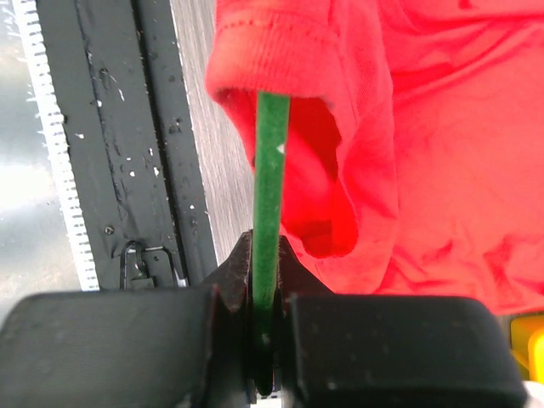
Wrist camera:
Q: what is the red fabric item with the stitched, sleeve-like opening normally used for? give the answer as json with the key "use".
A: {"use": "wearing as clothing"}
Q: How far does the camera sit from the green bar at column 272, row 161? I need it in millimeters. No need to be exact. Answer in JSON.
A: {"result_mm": 70}
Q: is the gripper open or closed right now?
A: the gripper is closed, with its black fingers together at the green bar.
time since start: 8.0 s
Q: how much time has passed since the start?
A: 8.0 s have passed since the start.
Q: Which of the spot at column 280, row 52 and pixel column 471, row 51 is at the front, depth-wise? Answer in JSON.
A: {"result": "spot at column 280, row 52"}
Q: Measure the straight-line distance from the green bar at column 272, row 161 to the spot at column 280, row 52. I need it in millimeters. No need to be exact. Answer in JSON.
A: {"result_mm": 21}
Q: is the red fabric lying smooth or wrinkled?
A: the red fabric is wrinkled and bunched up.
